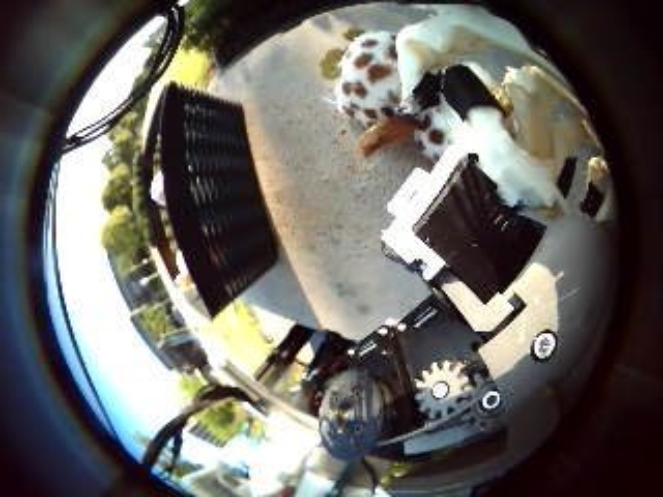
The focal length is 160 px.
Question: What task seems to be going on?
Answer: Unclear; perhaps handling a spotted, plush-like item

Question: How far does the camera sit from pixel 228,129 (centimeters)?
Answer: 17.3 cm

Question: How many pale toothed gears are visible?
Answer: One

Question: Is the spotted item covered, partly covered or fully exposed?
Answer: Partly covered

